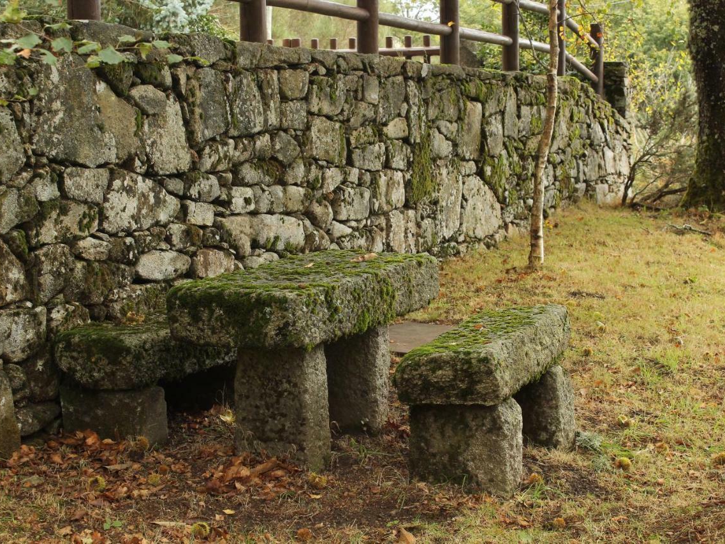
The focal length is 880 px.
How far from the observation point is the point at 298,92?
20.8ft

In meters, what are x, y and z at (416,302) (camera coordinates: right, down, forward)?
(0.29, 0.16, 4.75)

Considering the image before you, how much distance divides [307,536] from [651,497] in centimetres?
156

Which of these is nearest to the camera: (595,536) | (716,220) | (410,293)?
(595,536)

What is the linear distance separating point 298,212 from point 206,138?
3.80 ft

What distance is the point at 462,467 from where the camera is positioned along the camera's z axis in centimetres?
389

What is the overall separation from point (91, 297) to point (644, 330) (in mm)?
4041

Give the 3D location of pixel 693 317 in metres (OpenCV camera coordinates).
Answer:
(2.62, 0.36, 6.97)

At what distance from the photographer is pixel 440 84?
27.7 ft

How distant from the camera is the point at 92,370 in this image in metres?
4.32

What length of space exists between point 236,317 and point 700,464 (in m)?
2.37

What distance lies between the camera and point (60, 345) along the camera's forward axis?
4395mm

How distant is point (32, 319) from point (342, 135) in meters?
3.25

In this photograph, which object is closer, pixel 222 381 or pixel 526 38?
pixel 222 381

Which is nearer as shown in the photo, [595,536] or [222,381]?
[595,536]

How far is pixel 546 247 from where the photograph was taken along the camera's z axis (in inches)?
375

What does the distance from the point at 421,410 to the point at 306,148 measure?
10.0ft

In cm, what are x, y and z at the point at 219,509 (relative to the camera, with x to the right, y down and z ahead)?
(-61, 101, 377)

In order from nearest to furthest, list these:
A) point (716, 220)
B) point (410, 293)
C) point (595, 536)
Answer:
point (595, 536)
point (410, 293)
point (716, 220)

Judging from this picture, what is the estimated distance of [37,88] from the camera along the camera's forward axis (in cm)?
431

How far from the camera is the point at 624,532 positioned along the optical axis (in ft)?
11.7

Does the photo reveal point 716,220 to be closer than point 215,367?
No

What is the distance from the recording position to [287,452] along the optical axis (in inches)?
161
